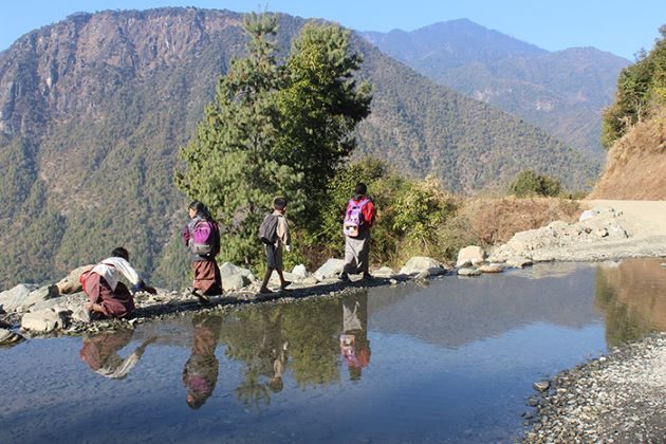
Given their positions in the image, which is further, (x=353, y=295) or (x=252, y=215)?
(x=252, y=215)

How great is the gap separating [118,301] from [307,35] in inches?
719

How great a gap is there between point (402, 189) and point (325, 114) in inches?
178

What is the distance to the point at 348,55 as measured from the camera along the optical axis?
2491 centimetres

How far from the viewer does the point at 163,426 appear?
5.07 m

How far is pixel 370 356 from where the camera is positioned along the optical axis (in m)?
7.14

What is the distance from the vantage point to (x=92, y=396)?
5801 millimetres

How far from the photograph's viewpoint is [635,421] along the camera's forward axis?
497 cm

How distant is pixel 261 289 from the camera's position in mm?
10805

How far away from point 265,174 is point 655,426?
16.5 metres

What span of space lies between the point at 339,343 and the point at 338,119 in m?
17.7

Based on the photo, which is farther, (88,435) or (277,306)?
(277,306)

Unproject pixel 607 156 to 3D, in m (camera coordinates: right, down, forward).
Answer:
(16.53, -3.92, 38.19)

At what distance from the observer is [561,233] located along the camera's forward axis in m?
19.2

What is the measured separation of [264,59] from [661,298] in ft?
53.4

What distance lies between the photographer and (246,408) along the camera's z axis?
546 centimetres

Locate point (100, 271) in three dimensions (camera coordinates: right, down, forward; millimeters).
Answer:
(-3138, 665, 8570)

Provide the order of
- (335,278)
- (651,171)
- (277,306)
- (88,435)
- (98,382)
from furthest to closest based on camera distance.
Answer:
(651,171) > (335,278) > (277,306) > (98,382) > (88,435)

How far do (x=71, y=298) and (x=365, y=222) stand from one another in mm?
5251

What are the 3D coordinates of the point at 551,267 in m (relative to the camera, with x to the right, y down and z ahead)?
(4.94, 1.04, 14.34)

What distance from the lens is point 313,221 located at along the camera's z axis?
71.4ft

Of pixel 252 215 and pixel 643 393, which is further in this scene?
pixel 252 215

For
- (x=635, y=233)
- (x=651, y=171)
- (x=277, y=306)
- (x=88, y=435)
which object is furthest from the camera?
(x=651, y=171)
